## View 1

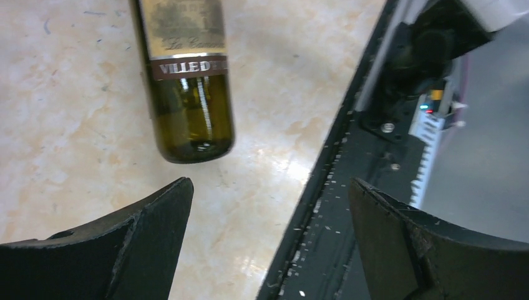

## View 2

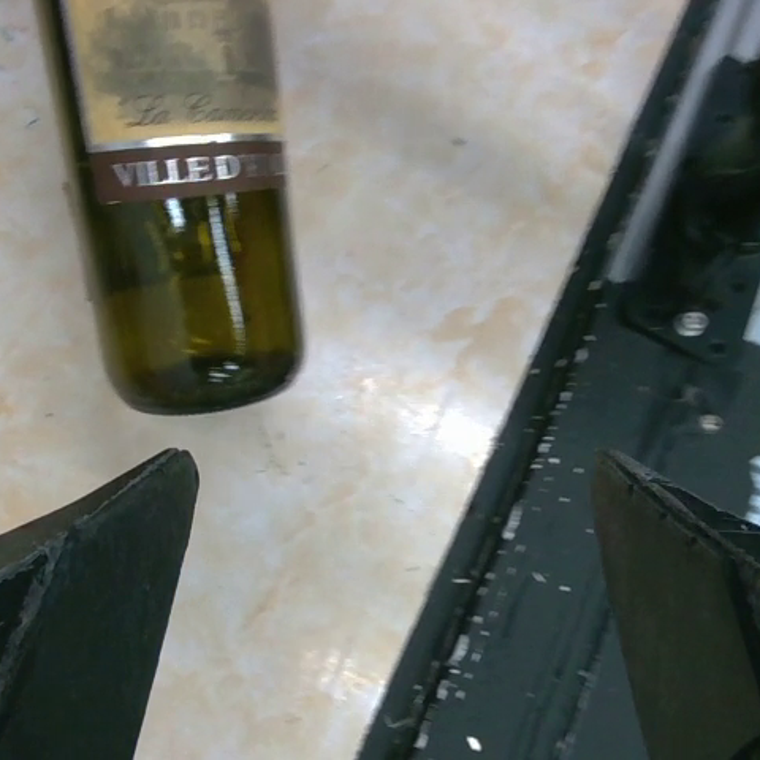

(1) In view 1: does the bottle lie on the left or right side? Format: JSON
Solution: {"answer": "left"}
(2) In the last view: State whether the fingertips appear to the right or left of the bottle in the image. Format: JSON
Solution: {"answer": "right"}
